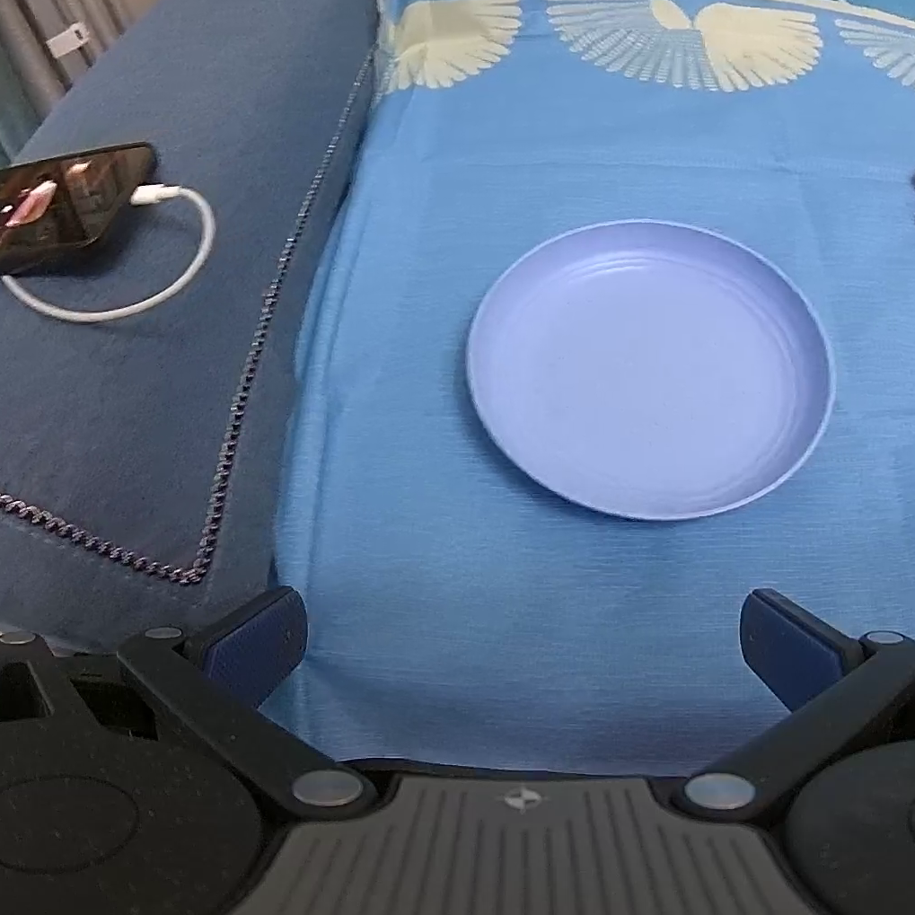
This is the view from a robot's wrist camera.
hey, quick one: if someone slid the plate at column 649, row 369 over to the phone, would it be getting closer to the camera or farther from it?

closer

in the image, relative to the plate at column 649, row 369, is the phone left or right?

left

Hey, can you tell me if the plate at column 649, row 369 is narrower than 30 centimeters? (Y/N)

Y

